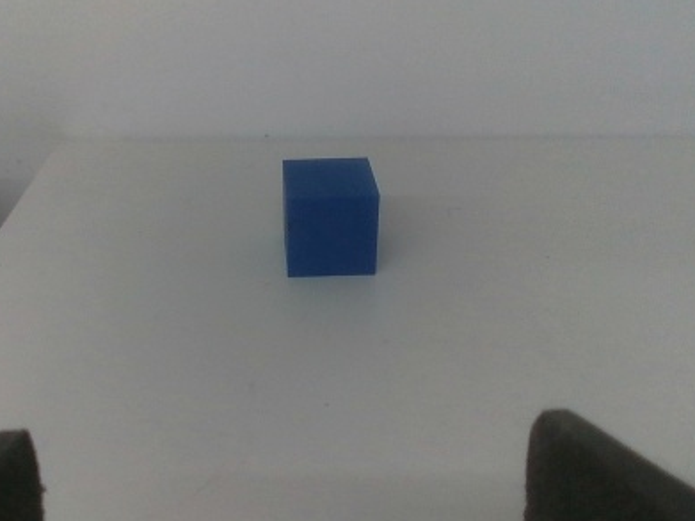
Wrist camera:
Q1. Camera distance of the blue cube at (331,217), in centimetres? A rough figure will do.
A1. Approximately 43 centimetres

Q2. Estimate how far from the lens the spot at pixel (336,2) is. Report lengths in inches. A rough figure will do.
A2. Approximately 23 inches

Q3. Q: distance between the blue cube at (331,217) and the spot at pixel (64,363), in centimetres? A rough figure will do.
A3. Approximately 16 centimetres

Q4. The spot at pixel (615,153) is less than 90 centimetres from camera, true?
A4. Yes

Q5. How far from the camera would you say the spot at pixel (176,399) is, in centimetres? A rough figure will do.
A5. Approximately 36 centimetres

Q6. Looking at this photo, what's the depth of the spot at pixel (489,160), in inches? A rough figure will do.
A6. Approximately 24 inches

